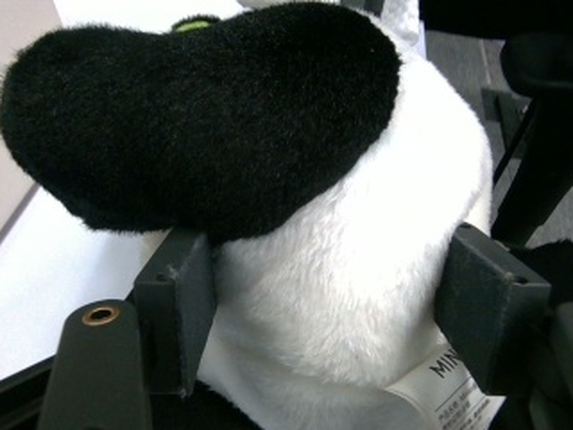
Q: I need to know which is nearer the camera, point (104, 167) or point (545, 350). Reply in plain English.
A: Looking at point (104, 167) and point (545, 350), what sits nearer the lens is point (545, 350).
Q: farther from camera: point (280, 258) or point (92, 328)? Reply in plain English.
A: From the camera's viewpoint, the farther of point (280, 258) and point (92, 328) is point (280, 258).
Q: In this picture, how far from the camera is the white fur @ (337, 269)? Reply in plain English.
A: The depth of the white fur @ (337, 269) is 8.2 cm.
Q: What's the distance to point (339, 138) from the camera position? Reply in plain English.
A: From where the picture was taken, point (339, 138) is about 9.3 cm away.
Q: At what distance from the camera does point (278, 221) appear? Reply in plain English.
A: The picture puts point (278, 221) at a depth of 8.5 cm.
